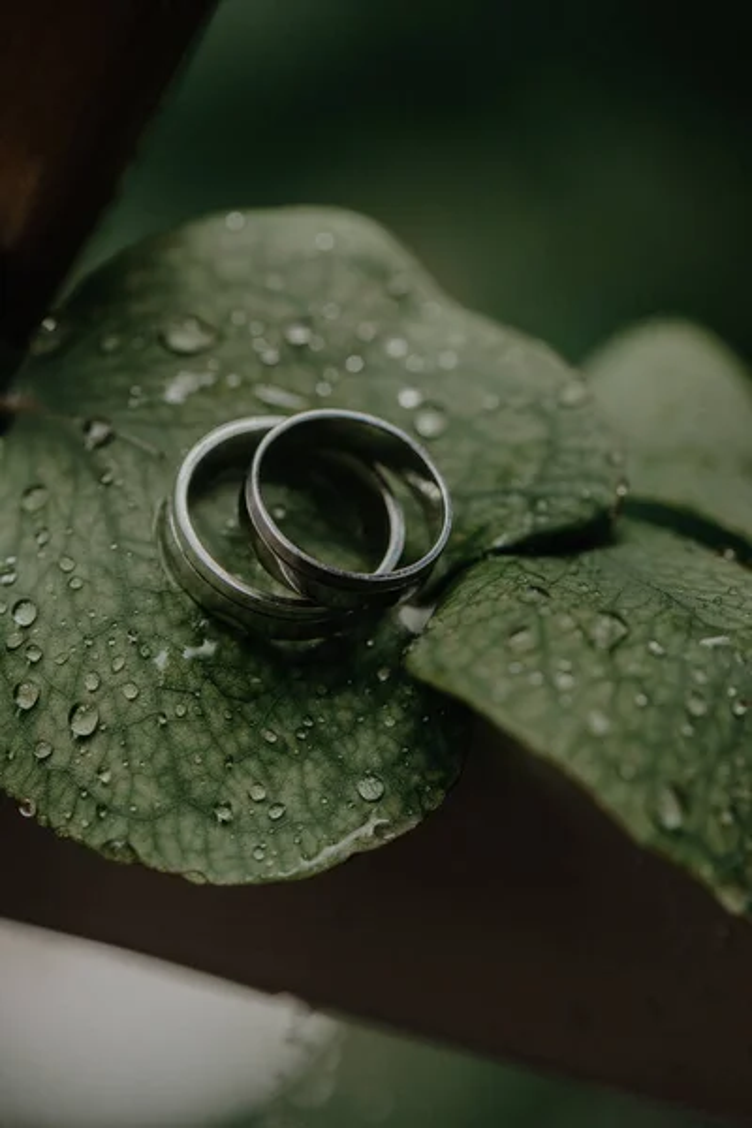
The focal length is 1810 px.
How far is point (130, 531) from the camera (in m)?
0.166
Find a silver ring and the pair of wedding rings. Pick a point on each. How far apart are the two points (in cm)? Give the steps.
Silver ring: at (219, 578), depth ≈ 15.9 cm
Pair of wedding rings: at (275, 549), depth ≈ 16.0 cm
Gap across the image ≈ 0.5 cm
Depth gap = 16.0 - 15.9 = 0.1 cm
Straight-line distance = √(gap across the image² + depth gap²) = √(0.5² + 0.1²) = 0.5 cm
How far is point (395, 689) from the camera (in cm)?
16.3
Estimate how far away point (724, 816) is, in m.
0.145
